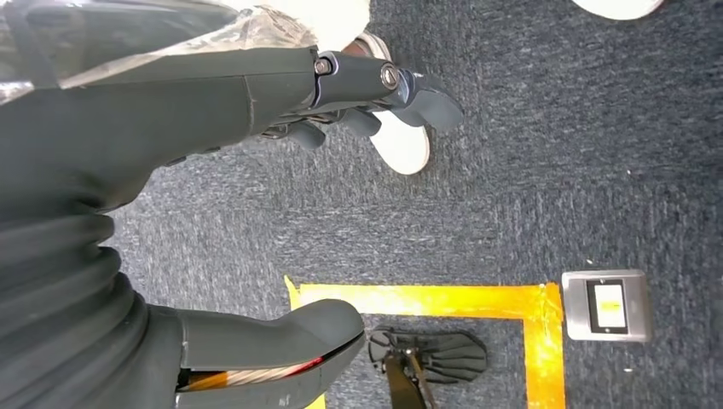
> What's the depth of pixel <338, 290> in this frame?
78.9 centimetres
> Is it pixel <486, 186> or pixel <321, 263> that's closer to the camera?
pixel <486, 186>
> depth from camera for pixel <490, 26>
62.6 centimetres
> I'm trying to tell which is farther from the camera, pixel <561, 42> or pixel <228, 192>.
pixel <228, 192>
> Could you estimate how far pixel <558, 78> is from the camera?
59.7 centimetres
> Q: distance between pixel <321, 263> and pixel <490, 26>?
55.4 centimetres
